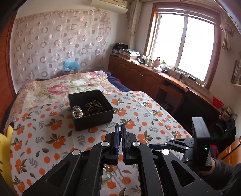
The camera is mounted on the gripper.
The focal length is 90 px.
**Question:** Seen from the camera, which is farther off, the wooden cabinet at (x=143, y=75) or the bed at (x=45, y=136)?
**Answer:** The wooden cabinet.

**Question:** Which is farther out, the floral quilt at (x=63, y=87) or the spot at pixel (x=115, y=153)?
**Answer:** The floral quilt at (x=63, y=87).

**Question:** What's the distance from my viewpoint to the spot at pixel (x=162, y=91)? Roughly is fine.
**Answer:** Roughly 1.46 meters.

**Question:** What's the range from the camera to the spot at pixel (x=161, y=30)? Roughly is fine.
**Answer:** Roughly 1.40 meters.

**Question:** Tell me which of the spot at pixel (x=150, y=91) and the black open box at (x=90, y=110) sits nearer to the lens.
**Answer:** The black open box at (x=90, y=110).

